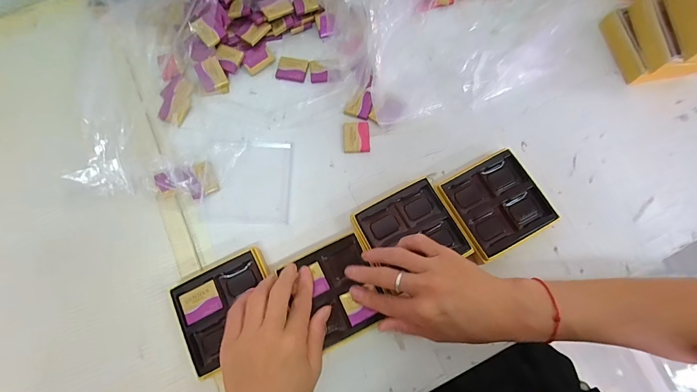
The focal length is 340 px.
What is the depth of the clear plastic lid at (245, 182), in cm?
40.6
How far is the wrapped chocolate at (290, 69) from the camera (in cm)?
45.0
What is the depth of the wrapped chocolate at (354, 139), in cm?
41.8
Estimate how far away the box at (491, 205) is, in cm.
37.8
